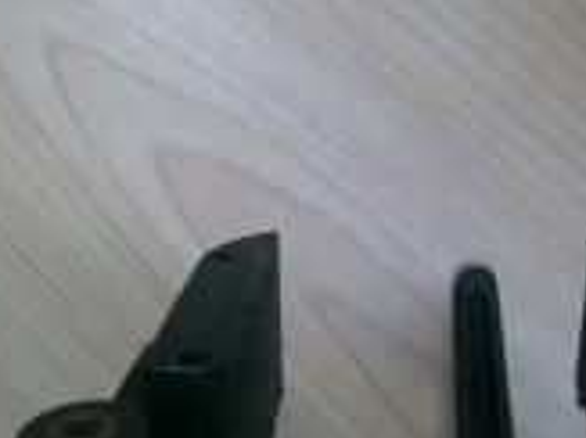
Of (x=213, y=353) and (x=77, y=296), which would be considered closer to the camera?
(x=213, y=353)

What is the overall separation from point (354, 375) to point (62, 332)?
2.06 inches

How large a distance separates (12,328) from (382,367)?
6.6 centimetres

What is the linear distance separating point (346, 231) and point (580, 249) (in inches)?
1.78

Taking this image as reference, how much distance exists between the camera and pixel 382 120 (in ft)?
0.490

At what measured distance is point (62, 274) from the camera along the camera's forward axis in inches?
5.67

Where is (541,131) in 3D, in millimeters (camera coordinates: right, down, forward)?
(49, -17, 149)

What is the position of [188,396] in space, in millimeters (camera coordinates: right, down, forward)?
(-9, 16, 72)

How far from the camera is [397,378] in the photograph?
0.142 m

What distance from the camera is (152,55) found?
0.150 meters

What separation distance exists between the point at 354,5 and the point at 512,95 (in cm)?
3.5

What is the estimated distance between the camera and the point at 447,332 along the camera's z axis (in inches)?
5.63

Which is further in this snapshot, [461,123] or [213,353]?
[461,123]

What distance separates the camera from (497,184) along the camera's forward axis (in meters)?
0.148

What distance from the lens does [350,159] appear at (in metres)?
0.148

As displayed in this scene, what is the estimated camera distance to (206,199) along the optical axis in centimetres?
14.6

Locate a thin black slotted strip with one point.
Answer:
(479, 421)
